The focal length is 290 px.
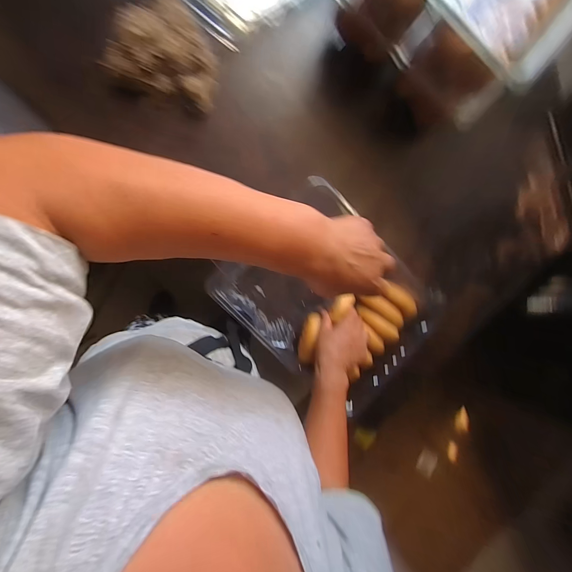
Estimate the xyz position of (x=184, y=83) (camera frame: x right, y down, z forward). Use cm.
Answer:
(-21.0, -42.1, 58.3)

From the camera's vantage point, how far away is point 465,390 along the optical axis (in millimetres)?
1475

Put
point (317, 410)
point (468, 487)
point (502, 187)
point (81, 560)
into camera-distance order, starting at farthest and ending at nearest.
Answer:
point (468, 487), point (502, 187), point (317, 410), point (81, 560)

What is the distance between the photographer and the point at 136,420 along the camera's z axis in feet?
0.69

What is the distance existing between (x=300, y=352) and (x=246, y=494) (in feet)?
1.35

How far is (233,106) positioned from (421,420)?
5.611ft

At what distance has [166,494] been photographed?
17.8 cm

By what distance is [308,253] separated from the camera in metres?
0.23

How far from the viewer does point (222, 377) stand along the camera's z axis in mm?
312

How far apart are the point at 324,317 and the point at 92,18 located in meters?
0.85

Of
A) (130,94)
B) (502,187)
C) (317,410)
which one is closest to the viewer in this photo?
(317,410)

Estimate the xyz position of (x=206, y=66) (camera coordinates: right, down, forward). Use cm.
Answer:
(-16.8, -46.1, 58.9)

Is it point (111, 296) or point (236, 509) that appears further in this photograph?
point (111, 296)

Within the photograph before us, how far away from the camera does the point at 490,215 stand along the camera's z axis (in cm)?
73.6

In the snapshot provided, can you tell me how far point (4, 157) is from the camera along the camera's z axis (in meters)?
0.14

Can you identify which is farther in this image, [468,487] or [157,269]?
[468,487]

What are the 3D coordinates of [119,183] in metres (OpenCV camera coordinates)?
(-0.096, -0.059, 0.164)

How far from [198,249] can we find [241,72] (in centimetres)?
61.3

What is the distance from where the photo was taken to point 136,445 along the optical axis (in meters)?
0.20

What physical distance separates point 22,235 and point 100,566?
0.16 m

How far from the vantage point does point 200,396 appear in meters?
0.26

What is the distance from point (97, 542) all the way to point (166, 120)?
0.67m

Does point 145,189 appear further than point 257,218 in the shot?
No
